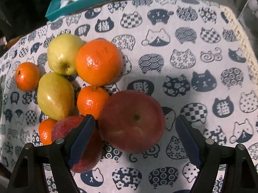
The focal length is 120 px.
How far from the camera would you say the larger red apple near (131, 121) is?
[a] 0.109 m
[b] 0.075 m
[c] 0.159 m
[a]

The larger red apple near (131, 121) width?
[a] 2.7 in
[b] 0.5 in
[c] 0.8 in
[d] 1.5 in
[a]

